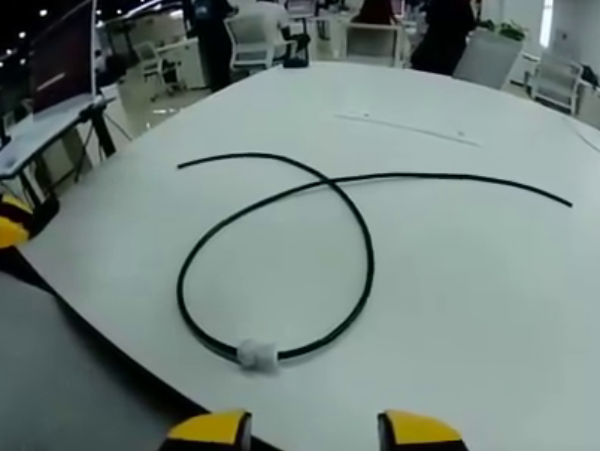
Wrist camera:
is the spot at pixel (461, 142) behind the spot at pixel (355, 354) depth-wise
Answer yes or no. yes
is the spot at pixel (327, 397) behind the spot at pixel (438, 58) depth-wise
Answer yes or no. no
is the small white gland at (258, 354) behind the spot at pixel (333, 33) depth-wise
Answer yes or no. no
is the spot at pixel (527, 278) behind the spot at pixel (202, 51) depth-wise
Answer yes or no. no
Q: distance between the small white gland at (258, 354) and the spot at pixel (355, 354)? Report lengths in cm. 7.8 cm
